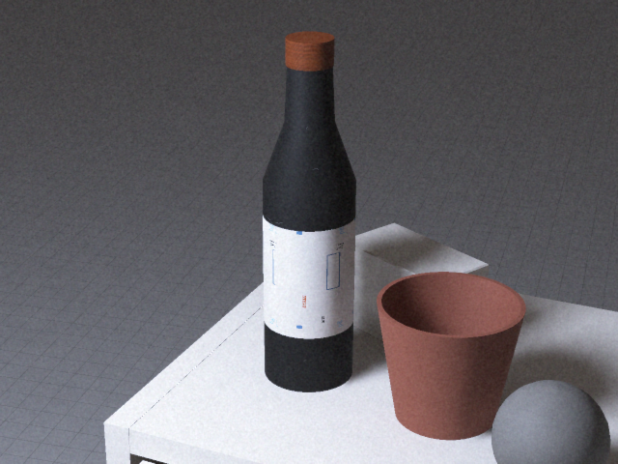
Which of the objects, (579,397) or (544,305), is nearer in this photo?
(579,397)

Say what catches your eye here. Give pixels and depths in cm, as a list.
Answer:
- bottle [309, 230]: 78.0 cm

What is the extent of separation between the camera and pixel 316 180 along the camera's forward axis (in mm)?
771

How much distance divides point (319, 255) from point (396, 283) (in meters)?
0.054

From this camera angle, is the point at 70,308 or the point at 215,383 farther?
the point at 70,308

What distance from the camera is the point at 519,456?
688mm

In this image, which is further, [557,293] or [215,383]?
[557,293]

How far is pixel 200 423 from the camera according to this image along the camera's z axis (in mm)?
789

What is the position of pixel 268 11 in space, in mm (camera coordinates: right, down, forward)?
(-101, -554, 3142)

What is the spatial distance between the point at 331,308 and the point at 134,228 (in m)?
1.075

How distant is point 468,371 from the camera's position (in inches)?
29.30

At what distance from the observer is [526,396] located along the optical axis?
2.292ft

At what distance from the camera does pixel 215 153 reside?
2153mm

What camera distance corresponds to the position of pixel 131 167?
2.085 meters

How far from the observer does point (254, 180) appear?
2.032m

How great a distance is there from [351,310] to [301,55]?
6.91 inches

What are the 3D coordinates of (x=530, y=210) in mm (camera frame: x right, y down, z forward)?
(340, -33, 1917)

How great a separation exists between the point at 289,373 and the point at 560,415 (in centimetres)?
20.5
